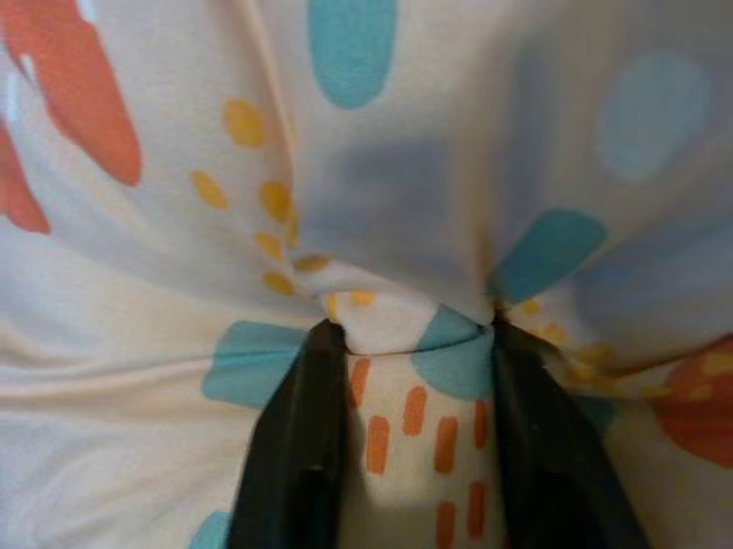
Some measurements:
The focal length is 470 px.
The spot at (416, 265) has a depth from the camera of 7.7 centimetres.
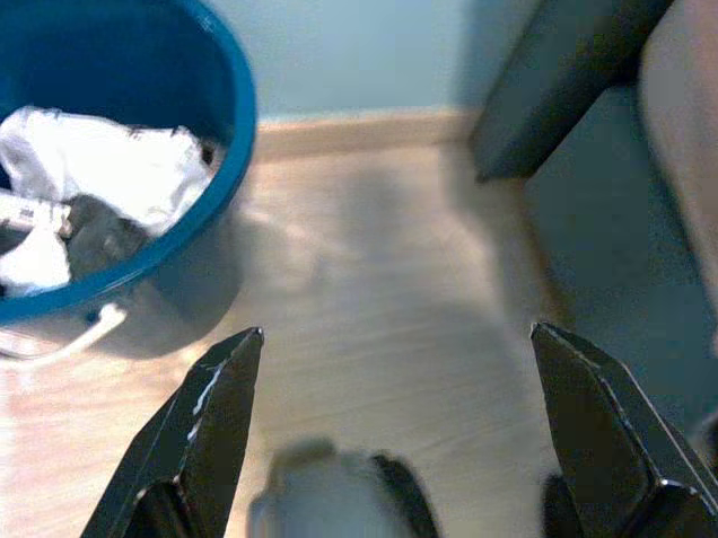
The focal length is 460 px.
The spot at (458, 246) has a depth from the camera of 67.0 centimetres.
